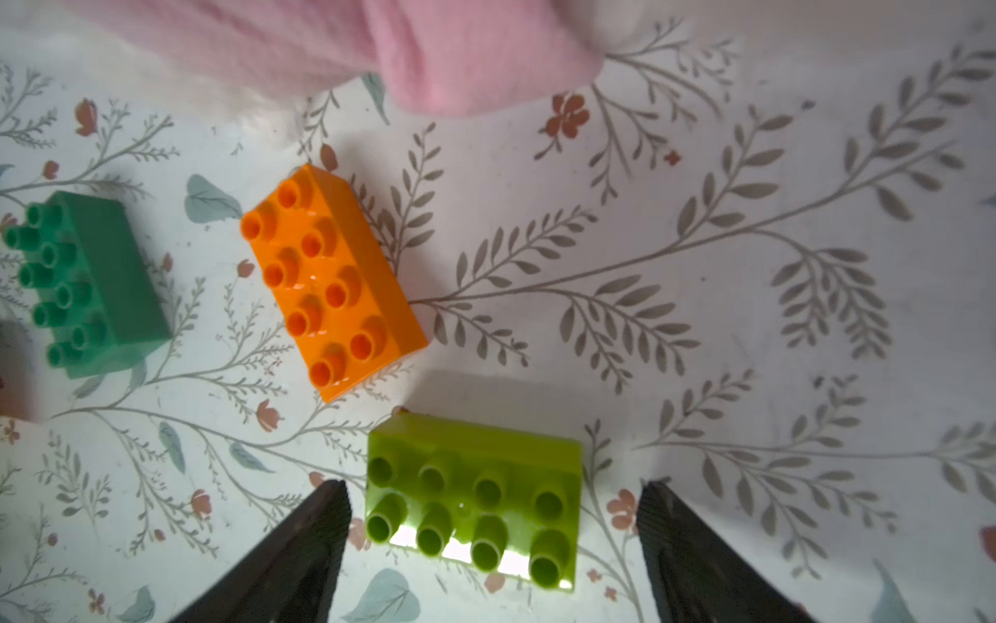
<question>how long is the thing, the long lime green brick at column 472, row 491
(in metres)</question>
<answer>The maximum extent of the long lime green brick at column 472, row 491 is roughly 0.062 m.</answer>
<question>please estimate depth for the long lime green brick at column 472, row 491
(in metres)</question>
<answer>Judging by eye, the long lime green brick at column 472, row 491 is 0.098 m from the camera.</answer>
